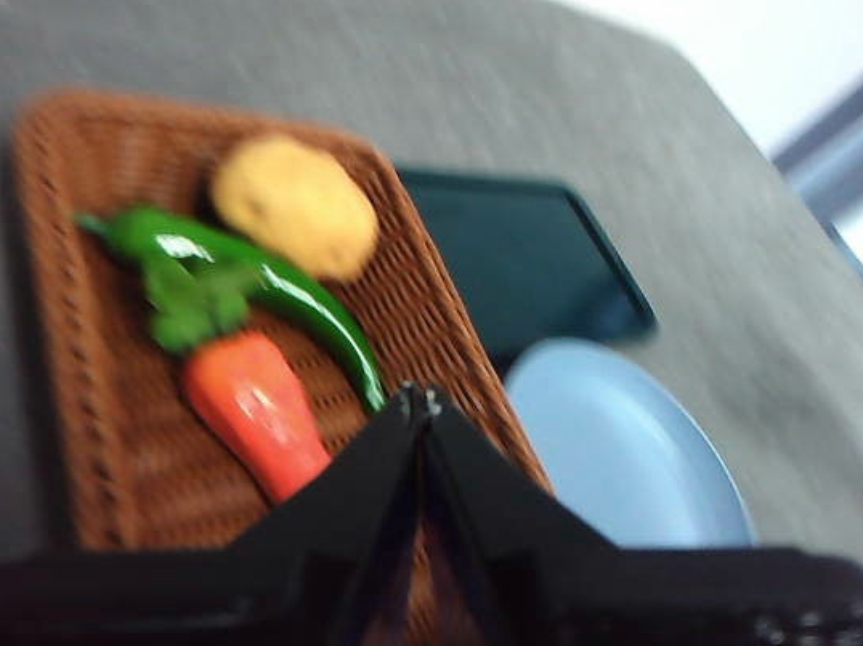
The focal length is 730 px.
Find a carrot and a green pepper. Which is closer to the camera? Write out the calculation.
Carrot: pixel (255, 411), depth: about 29.3 cm
Green pepper: pixel (287, 290), depth: about 34.9 cm
Depths: 29.3 < 34.9
Closer: carrot
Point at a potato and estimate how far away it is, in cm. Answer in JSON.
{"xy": [295, 205], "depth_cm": 34.6}
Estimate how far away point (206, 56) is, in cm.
49.3
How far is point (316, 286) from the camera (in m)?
0.359
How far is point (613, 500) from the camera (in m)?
0.436
